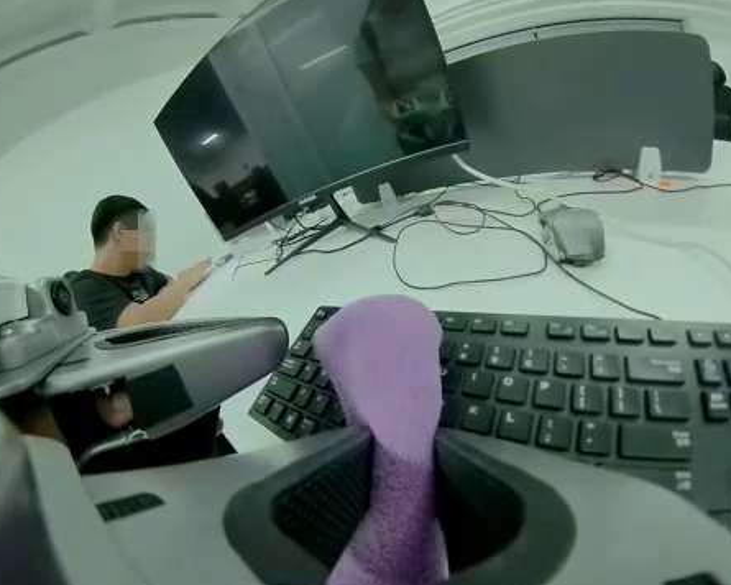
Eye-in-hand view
the purple cloth at (383, 382) depth value: 11cm
depth reading for the spot at pixel (491, 401): 11cm
farther of the spot at pixel (288, 179) and the spot at pixel (445, 291): the spot at pixel (288, 179)
the spot at pixel (286, 235) depth from viewpoint: 80cm
